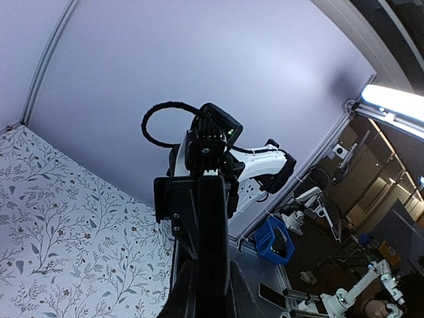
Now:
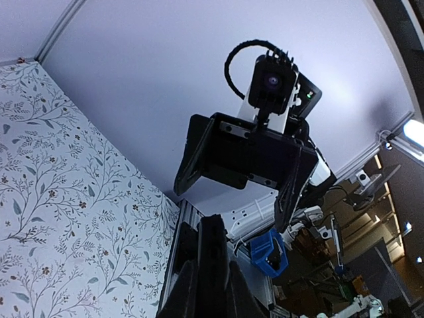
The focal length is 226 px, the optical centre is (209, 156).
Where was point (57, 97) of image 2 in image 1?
[47, 151]
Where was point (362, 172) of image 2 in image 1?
[338, 146]
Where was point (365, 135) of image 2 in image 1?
[331, 111]
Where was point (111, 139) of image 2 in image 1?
[102, 176]
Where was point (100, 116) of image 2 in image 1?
[88, 159]
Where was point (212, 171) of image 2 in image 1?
moved
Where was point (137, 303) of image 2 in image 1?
[147, 307]
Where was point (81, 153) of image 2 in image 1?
[78, 194]
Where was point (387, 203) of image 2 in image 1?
[396, 162]
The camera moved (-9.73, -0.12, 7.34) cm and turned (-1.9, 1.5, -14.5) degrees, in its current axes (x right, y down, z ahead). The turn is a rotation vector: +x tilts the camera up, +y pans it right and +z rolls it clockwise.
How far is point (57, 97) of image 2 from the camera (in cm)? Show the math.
Same point in image 1: (47, 151)
Lens distortion: too large to triangulate
Depth by eye ≈ 55.1 cm
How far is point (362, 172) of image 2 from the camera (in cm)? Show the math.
Same point in image 1: (338, 146)
Lens distortion: too large to triangulate
Depth by eye ≈ 70.2 cm
